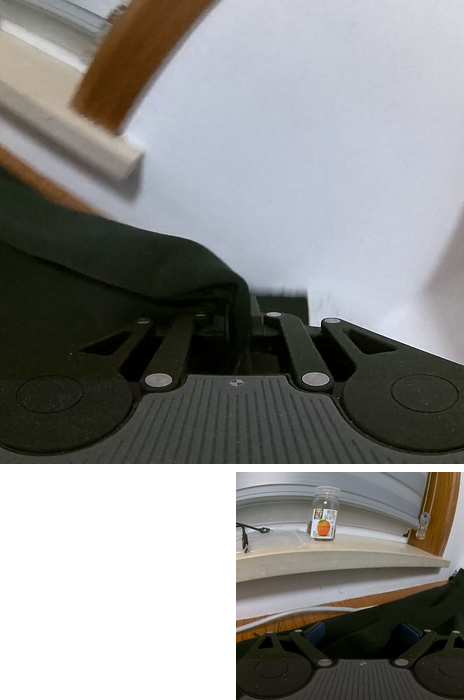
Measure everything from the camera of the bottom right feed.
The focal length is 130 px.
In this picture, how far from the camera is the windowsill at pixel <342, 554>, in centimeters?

16.1 centimeters

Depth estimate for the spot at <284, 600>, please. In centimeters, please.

19.1 centimeters

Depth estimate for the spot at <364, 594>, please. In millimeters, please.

278 millimeters

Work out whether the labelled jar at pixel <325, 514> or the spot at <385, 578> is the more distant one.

The spot at <385, 578>

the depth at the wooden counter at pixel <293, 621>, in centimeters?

18.7 centimeters

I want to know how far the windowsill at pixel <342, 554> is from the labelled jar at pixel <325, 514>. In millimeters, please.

70 millimeters

